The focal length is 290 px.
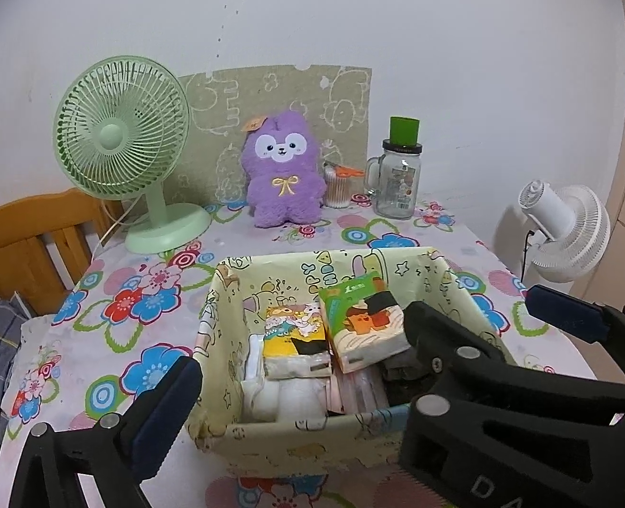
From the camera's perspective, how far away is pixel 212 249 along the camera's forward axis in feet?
1.463

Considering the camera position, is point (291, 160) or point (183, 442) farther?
point (291, 160)

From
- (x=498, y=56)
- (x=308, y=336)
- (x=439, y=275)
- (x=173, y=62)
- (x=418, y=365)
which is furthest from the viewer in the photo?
(x=498, y=56)

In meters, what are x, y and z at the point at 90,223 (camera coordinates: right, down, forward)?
(-0.534, -0.084, 0.553)

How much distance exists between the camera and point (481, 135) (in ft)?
1.959

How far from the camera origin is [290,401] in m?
0.192

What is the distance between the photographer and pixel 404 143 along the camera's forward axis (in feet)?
1.512

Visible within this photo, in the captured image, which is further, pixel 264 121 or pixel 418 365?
pixel 264 121

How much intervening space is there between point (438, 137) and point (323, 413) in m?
0.627

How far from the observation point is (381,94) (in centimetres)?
53.5

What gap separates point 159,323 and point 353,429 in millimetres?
275

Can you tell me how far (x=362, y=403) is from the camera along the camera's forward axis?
18.4 centimetres

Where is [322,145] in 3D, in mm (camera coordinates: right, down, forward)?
(21, -225, 581)

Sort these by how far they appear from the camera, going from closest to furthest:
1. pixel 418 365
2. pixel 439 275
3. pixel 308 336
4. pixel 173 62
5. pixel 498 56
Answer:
pixel 418 365
pixel 308 336
pixel 439 275
pixel 173 62
pixel 498 56

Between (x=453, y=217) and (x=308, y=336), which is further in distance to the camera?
(x=453, y=217)

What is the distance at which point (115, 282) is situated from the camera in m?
0.373

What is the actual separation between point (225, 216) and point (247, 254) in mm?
153

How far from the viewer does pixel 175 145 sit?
364mm

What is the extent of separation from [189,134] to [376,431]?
0.590 metres

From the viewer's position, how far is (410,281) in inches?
10.39

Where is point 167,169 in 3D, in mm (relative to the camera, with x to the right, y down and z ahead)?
(-212, -127, 381)

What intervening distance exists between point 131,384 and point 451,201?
75.3cm

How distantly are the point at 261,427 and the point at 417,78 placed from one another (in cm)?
65.8
